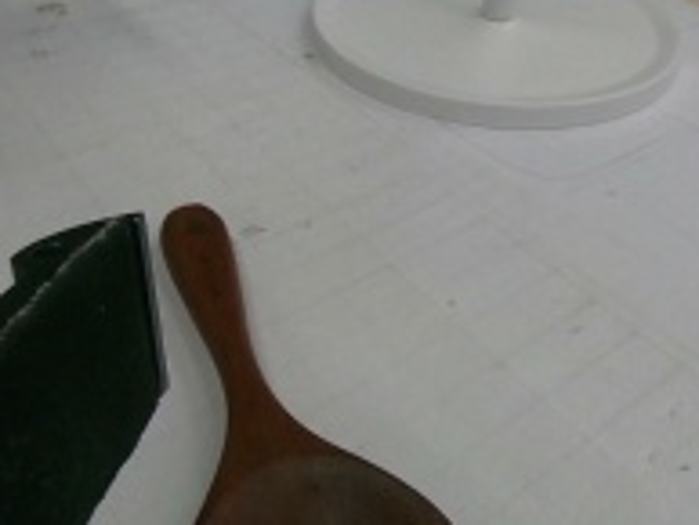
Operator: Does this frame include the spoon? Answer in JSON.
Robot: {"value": true}
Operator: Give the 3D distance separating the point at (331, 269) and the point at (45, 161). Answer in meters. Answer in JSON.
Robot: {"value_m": 0.140}
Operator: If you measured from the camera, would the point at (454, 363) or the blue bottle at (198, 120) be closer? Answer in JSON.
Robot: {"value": null}
